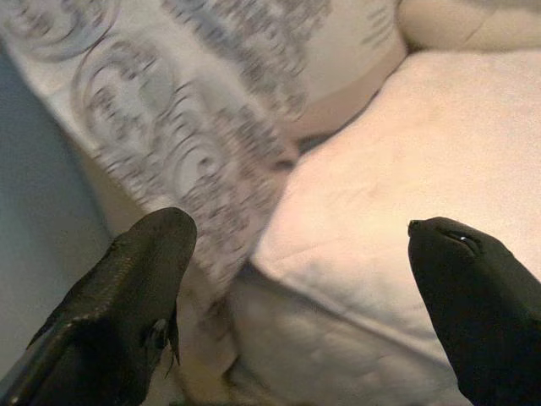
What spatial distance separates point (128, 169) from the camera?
305 mm

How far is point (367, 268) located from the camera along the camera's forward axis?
1.308ft

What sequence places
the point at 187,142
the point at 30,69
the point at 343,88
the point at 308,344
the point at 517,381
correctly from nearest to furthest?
the point at 517,381 → the point at 30,69 → the point at 187,142 → the point at 308,344 → the point at 343,88

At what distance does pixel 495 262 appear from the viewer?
0.070 meters

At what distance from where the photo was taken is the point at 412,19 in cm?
84.4

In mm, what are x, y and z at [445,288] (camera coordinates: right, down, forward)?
(41, 20, 81)

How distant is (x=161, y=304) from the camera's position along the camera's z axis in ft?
0.248

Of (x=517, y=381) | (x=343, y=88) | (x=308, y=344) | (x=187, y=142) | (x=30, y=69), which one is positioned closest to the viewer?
(x=517, y=381)

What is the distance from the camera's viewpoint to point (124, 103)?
0.305m

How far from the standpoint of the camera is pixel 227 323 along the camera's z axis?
0.528 meters

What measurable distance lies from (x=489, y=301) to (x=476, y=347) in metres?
0.012

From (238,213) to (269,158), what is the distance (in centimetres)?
11.1

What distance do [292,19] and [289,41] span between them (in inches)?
1.25

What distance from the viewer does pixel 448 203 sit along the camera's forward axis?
18.03 inches

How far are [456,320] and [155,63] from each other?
13.32 inches

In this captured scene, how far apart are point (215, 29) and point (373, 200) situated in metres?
0.293

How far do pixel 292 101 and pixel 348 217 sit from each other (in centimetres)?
19.8

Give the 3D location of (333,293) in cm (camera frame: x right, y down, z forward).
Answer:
(7.1, 10.6, 40.7)

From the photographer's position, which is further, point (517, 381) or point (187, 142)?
point (187, 142)

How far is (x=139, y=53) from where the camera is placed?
320mm

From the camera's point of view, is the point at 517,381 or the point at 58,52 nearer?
the point at 517,381

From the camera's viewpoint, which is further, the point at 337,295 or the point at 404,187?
the point at 404,187

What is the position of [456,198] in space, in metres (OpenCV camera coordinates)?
(0.250, -0.008, 0.466)
